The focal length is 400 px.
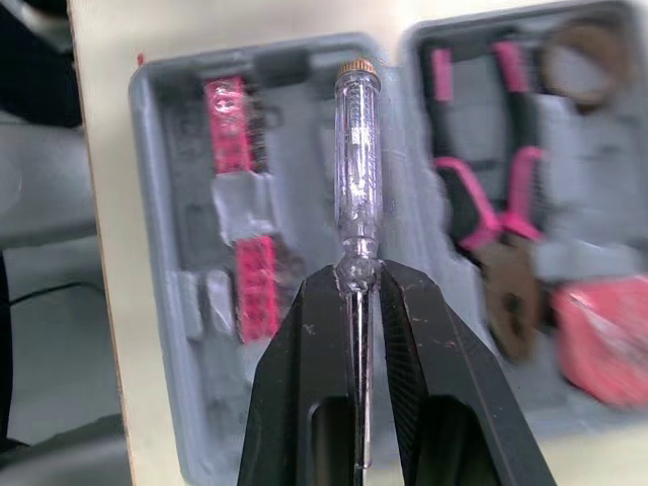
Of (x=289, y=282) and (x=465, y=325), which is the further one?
(x=289, y=282)

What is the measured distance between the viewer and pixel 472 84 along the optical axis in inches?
7.62

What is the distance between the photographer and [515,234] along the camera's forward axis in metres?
0.185

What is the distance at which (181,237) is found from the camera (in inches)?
7.73

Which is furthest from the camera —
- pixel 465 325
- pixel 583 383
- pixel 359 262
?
pixel 583 383

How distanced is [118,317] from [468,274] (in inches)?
6.91

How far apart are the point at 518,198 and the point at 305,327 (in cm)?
15.3

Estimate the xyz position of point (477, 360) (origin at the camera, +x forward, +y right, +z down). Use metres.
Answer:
(0.063, 0.023, 0.019)

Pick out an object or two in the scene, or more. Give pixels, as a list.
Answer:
- clear-handled tester screwdriver (356,173)

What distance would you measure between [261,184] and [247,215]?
1.6cm

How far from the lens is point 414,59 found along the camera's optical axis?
19.1 centimetres

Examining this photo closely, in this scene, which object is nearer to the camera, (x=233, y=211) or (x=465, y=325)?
(x=465, y=325)

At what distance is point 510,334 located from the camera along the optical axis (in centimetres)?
18.2

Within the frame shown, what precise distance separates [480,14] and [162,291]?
19.9 cm

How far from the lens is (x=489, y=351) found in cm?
6.5

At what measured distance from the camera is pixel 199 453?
0.602ft

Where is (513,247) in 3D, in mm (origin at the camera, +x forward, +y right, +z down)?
(184, 85, 3)

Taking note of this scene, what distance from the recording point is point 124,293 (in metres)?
0.203
